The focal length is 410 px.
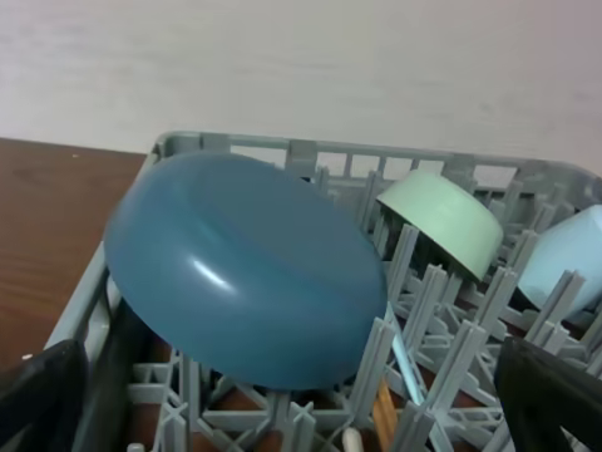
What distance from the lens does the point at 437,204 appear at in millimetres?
328

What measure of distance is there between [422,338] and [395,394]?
0.155ft

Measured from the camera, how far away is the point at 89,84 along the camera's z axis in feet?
1.75

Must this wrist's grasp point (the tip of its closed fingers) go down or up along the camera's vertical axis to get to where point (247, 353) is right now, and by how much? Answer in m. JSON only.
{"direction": "down", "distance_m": 0.029}

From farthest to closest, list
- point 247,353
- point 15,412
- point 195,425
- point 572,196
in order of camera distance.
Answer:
point 572,196
point 195,425
point 247,353
point 15,412

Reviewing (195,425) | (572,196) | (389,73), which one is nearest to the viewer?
(195,425)

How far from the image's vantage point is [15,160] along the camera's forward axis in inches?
20.65

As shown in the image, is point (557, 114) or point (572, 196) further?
point (557, 114)

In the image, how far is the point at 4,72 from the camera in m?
0.52

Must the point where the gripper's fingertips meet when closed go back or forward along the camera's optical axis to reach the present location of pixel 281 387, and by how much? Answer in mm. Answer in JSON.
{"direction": "forward", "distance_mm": 117}

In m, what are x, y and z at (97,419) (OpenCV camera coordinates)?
(-0.106, 0.101, 0.208)

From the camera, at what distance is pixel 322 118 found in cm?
55.6

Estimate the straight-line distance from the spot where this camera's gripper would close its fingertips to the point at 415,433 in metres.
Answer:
0.12

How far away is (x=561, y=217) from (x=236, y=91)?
426 millimetres

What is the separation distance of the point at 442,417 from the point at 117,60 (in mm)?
535

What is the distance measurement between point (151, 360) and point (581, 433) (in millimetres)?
273

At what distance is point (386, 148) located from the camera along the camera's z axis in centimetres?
46.5

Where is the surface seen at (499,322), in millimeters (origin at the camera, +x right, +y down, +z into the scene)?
(169, 82, 350)

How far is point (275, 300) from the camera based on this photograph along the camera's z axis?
20.7 cm

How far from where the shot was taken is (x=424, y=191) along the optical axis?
1.111 ft

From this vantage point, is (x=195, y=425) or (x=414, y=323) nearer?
(x=195, y=425)

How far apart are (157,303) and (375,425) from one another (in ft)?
0.50

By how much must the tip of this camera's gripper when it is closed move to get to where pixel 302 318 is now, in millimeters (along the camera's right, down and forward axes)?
(4, 13, 117)

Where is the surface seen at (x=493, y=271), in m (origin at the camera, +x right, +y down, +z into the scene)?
(0.186, 0.044, 0.398)

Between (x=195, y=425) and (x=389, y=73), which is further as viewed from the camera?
(x=389, y=73)

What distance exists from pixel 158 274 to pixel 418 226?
0.666 feet

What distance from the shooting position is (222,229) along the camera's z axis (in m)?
0.22
